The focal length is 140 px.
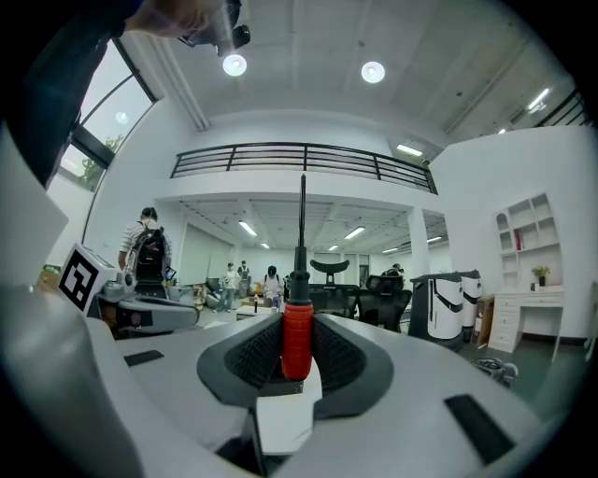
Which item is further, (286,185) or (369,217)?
(369,217)

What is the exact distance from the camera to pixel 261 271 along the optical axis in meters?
6.15

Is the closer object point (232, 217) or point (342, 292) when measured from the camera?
point (342, 292)

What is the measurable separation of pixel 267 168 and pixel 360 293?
2607 millimetres

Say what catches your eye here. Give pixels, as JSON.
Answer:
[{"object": "handle", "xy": [298, 336]}]

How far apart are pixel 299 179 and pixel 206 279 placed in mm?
4725

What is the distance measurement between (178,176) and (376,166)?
4378mm

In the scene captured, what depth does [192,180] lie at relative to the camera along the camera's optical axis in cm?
224.2

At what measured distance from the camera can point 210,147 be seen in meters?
2.67

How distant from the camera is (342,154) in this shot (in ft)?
8.68

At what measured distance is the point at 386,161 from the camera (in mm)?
2698

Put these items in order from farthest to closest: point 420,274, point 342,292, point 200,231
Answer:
point 200,231
point 420,274
point 342,292

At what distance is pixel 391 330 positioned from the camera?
1.13 m

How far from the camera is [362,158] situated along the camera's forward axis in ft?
8.56

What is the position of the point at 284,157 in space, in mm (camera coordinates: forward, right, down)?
(2541, -286, -1726)

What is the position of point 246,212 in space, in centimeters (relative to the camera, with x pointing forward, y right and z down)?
(333.2, -130.6, -78.1)

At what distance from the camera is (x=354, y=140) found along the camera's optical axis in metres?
2.88

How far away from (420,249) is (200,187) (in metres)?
4.26
